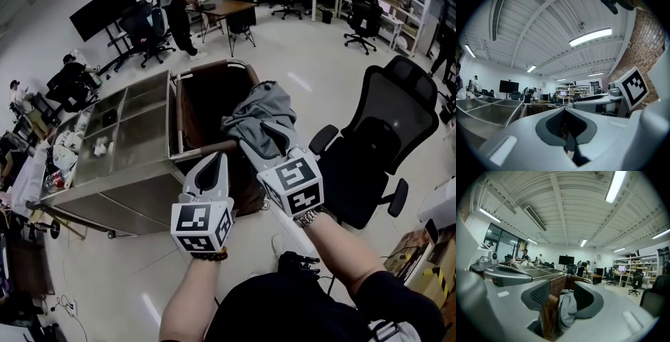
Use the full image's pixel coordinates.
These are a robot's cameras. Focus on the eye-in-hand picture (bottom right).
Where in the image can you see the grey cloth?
(567,308)

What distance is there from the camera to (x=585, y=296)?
6.0cm
